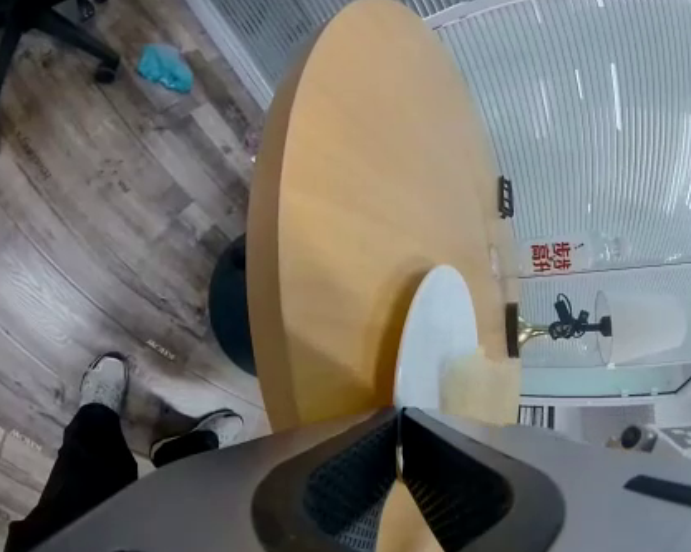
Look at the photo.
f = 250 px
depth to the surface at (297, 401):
3 in.
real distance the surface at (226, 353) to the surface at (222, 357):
1 in.
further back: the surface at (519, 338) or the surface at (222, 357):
The surface at (222, 357).
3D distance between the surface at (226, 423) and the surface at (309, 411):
32 in.
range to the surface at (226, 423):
27 in.
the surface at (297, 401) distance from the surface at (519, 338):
21 in.
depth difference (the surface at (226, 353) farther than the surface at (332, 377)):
26 in.
